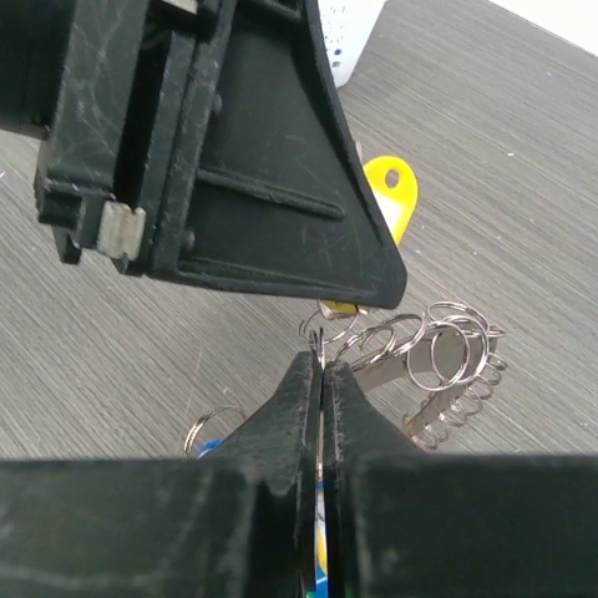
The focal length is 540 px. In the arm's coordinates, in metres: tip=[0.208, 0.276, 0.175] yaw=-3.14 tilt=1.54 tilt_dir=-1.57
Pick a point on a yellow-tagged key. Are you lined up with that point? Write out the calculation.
Yellow-tagged key: at (396, 196)
Going straight down, the gripper lands at: (303, 531)
Offset right in the picture ≈ 0.020 m
Offset up in the picture ≈ 0.048 m
Picture right, in the arm's axes = (cos(yaw), sin(yaw)) = (cos(-3.14), sin(-3.14)) = (-1.000, -0.002)
Picture up, in the arm's axes = (-sin(yaw), cos(yaw)) = (0.002, -1.000)
Move = offset right × picture right + offset up × picture up = 0.020 × (-1.000, -0.002) + 0.048 × (0.002, -1.000) = (-0.020, -0.048) m
New position = tip + move = (0.208, 0.276) + (-0.020, -0.048) = (0.188, 0.228) m
Length of the move = √((-0.020)² + (-0.048)²) = 0.052 m
Lined up (within 0.02 m)? 0.052 ≥ 0.02, so no
